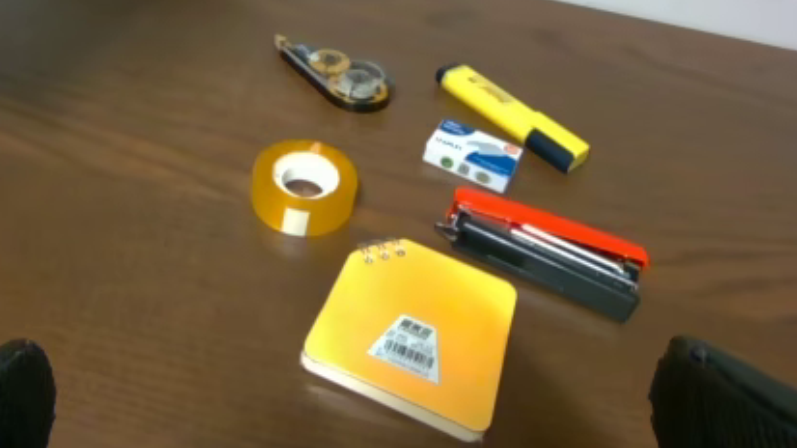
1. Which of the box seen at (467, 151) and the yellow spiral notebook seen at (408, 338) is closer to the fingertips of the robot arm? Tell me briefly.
closer: the yellow spiral notebook
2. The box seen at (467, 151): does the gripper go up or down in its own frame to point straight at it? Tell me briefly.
Go down.
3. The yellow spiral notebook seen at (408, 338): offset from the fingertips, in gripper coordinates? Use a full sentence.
Move the gripper 0.027 m right, 0.109 m down and 0.139 m forward.
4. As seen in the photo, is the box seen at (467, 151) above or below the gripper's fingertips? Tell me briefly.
In the photo, the box seen at (467, 151) is above the gripper's fingertips.
